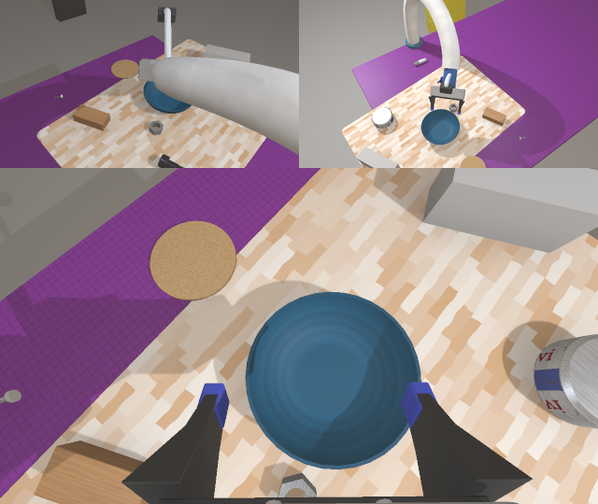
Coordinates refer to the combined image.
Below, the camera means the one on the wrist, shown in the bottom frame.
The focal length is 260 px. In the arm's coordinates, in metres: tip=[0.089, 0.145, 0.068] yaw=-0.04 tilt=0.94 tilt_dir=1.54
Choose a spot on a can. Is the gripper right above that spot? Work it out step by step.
Can: at (570, 380)
Where the gripper would land if lowered straight down: (308, 390)
Offset right in the image ≈ 0.228 m
Offset up in the image ≈ 0.008 m
Image right, in the arm's axes = (cos(yaw), sin(yaw)) = (cos(-0.04), sin(-0.04)) = (0.999, -0.040)
Image up, in the arm's axes = (-sin(yaw), cos(yaw)) = (0.040, 0.999)
Move = offset right × image right + offset up × image up = 0.228 × (0.999, -0.040) + 0.008 × (0.040, 0.999) = (0.228, -0.001) m
Goal = tip + move = (0.089, 0.145) + (0.228, -0.001) = (0.317, 0.144) m
Distance to move = √(0.228² + (-0.001)²) = 0.228 m
Lined up (within 0.02 m)? 0.228 ≥ 0.02, so no
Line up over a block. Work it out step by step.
Block: at (88, 476)
Where the gripper would land if lowered straight down: (308, 390)
Offset right in the image ≈ -0.188 m
Offset up in the image ≈ -0.072 m
Image right, in the arm's axes = (cos(yaw), sin(yaw)) = (cos(-0.04), sin(-0.04)) = (0.999, -0.040)
Image up, in the arm's axes = (-sin(yaw), cos(yaw)) = (0.040, 0.999)
Move = offset right × image right + offset up × image up = -0.188 × (0.999, -0.040) + (-0.072) × (0.040, 0.999) = (-0.191, -0.064) m
Goal = tip + move = (0.089, 0.145) + (-0.191, -0.064) = (-0.102, 0.081) m
Distance to move = √((-0.191)² + (-0.064)²) = 0.201 m
Lined up before the move (within 0.02 m)? 0.201 ≥ 0.02, so no
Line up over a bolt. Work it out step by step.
Bolt: at (11, 396)
Where the gripper would land if lowered straight down: (308, 390)
Offset right in the image ≈ -0.288 m
Offset up in the image ≈ -0.006 m
Image right, in the arm's axes = (cos(yaw), sin(yaw)) = (cos(-0.04), sin(-0.04)) = (0.999, -0.040)
Image up, in the arm's axes = (-sin(yaw), cos(yaw)) = (0.040, 0.999)
Move = offset right × image right + offset up × image up = -0.288 × (0.999, -0.040) + (-0.006) × (0.040, 0.999) = (-0.288, 0.006) m
Goal = tip + move = (0.089, 0.145) + (-0.288, 0.006) = (-0.199, 0.151) m
Distance to move = √((-0.288)² + 0.006²) = 0.288 m
Lined up before the move (within 0.02 m)? 0.288 ≥ 0.02, so no
